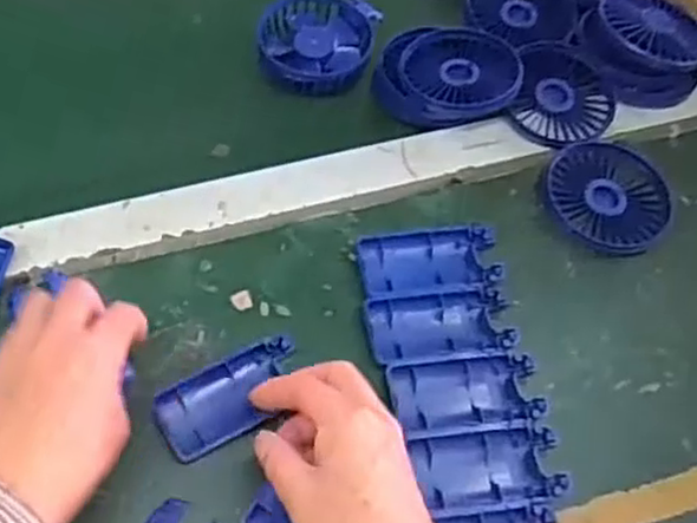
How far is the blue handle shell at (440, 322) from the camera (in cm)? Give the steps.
Edges: (369, 348), (515, 329)
Real span: about 9.5 cm
Span in the image = sqrt((515 - 369)^2 + (348 - 329)^2) = 147 px
Focal length: about 830 px
Depth = focal length * real span / span in the image = 830 * 9.5 / 147 = 53.6 cm
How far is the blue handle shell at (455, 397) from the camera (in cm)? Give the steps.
Edges: (387, 390), (532, 372)
Real span: about 9.0 cm
Span in the image = sqrt((532 - 387)^2 + (390 - 372)^2) = 146 px
Depth = focal length * real span / span in the image = 830 * 9.0 / 146 = 51.2 cm
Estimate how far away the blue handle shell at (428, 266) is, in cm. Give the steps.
Edges: (355, 262), (492, 246)
Real span: about 9.3 cm
Span in the image = sqrt((492 - 355)^2 + (262 - 246)^2) = 138 px
Depth = focal length * real span / span in the image = 830 * 9.3 / 138 = 55.9 cm
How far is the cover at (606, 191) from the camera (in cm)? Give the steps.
Edges: (542, 198), (672, 198)
Real span: about 9.3 cm
Span in the image = 672 - 542 = 130 px
Depth = focal length * real span / span in the image = 830 * 9.3 / 130 = 59.4 cm
